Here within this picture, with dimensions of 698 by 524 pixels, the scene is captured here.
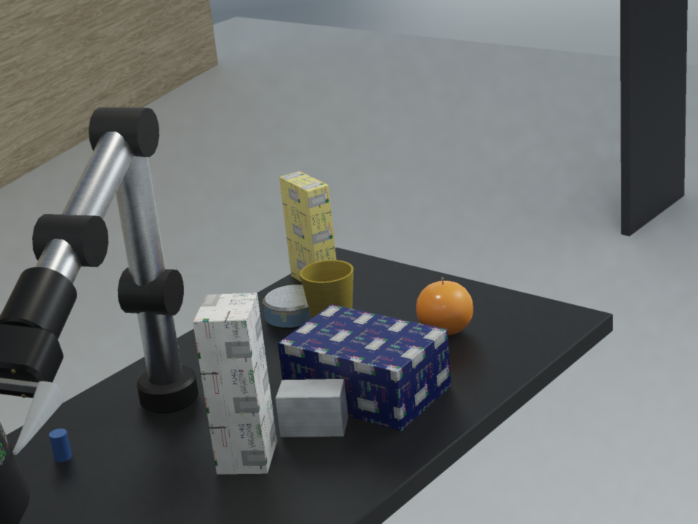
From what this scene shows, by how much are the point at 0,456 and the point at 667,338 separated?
8.926 feet

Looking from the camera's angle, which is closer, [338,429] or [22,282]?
[22,282]

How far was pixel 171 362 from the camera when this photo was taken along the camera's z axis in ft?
5.434

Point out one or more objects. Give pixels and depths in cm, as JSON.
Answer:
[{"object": "box", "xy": [371, 362], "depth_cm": 156.4}]

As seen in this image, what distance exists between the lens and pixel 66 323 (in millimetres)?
4103

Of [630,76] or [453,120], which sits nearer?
[630,76]

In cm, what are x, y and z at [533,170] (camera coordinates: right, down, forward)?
(72.4, -35.8, 498.8)

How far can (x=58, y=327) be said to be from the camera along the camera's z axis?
1.367m

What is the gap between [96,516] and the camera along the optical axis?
1.465 m

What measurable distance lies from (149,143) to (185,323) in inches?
99.23

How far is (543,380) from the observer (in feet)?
5.532

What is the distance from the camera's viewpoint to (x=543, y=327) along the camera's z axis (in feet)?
5.875

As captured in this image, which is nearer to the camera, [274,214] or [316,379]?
[316,379]

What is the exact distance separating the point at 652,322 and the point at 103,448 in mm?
2458

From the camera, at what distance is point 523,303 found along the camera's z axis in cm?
186.6

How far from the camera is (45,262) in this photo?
4.617 ft

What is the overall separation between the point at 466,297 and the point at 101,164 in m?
0.556

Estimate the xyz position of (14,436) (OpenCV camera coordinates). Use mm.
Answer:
(-433, 226, 1648)
